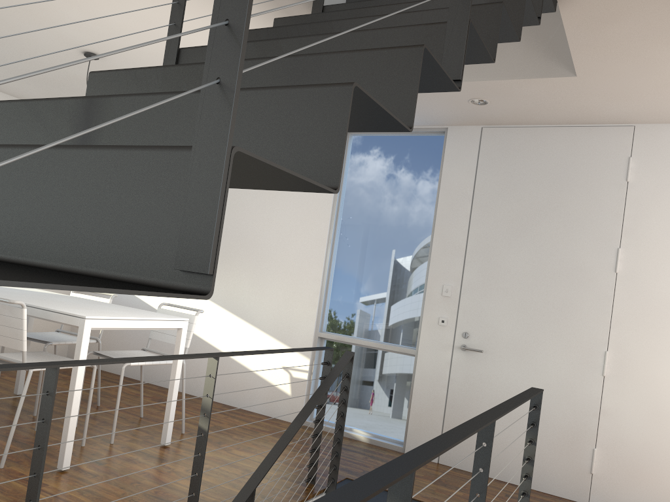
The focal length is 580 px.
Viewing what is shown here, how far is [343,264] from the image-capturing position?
4.23 m

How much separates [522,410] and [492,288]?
29.9 inches

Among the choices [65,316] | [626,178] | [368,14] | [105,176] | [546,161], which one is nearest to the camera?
[105,176]

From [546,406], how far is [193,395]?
2.70 meters

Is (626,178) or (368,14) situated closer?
(368,14)

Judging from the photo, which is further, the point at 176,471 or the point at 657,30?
the point at 176,471

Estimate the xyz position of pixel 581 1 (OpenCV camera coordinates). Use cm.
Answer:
(91, -98, 215)

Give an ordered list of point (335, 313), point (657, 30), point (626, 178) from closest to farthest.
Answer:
point (657, 30) → point (626, 178) → point (335, 313)

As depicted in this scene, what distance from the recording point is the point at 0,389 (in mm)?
4031

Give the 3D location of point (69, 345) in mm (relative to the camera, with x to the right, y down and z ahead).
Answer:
(-2483, 741, 5416)

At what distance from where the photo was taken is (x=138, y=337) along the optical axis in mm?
5016

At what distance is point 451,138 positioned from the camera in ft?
12.7

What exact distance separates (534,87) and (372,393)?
2.24 meters

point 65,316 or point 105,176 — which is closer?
point 105,176

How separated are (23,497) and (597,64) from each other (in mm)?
3111

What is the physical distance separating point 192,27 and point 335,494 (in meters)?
2.60

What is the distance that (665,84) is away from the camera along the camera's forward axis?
109 inches

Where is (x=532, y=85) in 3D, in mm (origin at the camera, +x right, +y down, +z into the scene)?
(1026, -935, 3006)

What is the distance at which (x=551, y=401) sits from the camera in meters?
3.42

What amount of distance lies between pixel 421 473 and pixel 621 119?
2.36m

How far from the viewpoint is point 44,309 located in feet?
9.50

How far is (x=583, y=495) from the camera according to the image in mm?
3294

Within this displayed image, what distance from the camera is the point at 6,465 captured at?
8.80ft
